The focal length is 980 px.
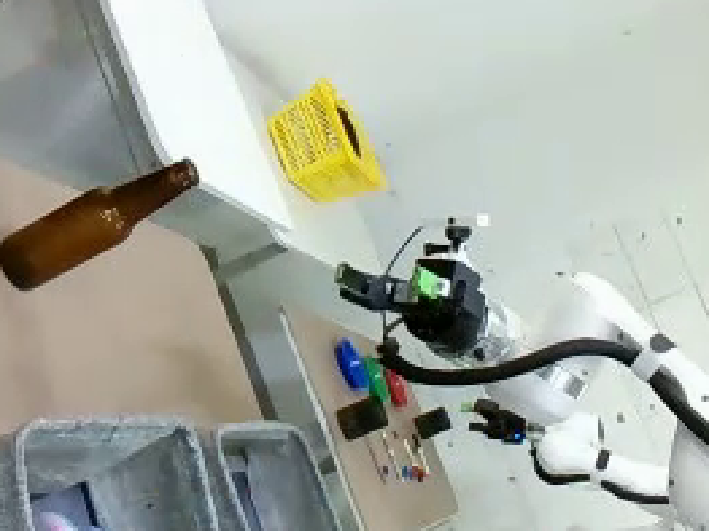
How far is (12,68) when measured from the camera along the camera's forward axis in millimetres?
2234

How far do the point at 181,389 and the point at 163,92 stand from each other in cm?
61.0

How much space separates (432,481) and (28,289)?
2.143 m

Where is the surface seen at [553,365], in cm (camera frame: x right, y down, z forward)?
(21.6, 10.5, 103.7)

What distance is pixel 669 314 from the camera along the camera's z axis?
3.228 m

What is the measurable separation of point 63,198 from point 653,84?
2.829 m

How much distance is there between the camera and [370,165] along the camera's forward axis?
2.617m

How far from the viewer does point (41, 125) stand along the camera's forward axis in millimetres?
2433

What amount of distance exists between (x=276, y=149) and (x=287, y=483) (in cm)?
150.8

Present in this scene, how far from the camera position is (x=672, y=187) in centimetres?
330.6

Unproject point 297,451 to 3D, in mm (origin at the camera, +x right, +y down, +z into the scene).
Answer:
(-64, 218, 1133)

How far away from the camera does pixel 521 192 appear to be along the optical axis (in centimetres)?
345.3

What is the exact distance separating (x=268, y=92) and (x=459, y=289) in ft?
6.144

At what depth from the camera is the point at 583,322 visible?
106.4 cm

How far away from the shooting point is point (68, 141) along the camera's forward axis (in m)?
2.526

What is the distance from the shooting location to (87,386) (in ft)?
2.867

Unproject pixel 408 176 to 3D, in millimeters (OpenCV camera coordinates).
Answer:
(200, -325, 3560)
